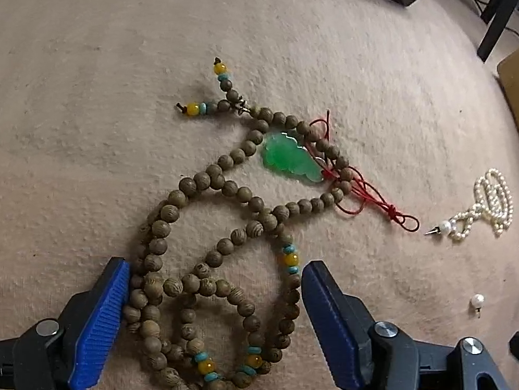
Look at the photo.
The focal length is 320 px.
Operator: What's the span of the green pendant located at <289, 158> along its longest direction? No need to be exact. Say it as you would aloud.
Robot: one inch
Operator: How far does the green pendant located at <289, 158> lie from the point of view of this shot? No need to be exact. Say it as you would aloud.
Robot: six inches
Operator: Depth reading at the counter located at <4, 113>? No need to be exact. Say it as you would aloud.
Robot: five inches
